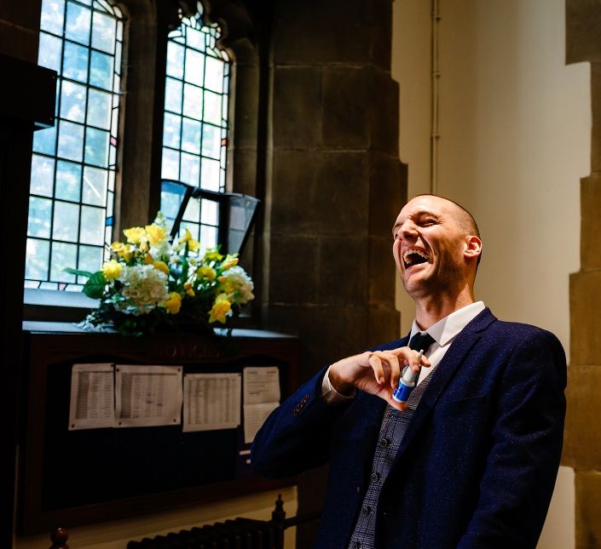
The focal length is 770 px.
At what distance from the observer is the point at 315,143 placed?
388cm

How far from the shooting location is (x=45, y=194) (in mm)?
3111

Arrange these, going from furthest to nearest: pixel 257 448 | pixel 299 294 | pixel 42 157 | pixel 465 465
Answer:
1. pixel 299 294
2. pixel 42 157
3. pixel 257 448
4. pixel 465 465

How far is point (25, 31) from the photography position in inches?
98.6

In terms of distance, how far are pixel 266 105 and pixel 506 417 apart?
2813 mm

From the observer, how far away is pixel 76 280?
319 cm

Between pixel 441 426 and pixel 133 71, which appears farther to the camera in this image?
pixel 133 71

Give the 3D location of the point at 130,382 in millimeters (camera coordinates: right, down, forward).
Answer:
(-634, 403, 2858)

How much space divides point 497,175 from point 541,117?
38cm

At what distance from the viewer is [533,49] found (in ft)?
13.4

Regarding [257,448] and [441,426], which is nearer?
[441,426]

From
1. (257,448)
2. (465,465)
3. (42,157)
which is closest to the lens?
(465,465)

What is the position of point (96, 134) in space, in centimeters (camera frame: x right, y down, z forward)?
(-89, -61, 335)

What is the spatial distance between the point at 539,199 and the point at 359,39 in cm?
125

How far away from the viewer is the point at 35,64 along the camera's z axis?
225 cm

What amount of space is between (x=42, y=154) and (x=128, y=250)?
0.59m

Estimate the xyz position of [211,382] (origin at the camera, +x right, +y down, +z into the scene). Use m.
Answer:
(-0.37, 0.45, 3.19)

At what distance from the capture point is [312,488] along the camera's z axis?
3730 millimetres

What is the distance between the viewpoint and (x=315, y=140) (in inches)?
153

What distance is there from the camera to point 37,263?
3069 mm

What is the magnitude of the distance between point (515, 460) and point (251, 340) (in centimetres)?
203

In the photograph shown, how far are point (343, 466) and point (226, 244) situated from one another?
215 centimetres
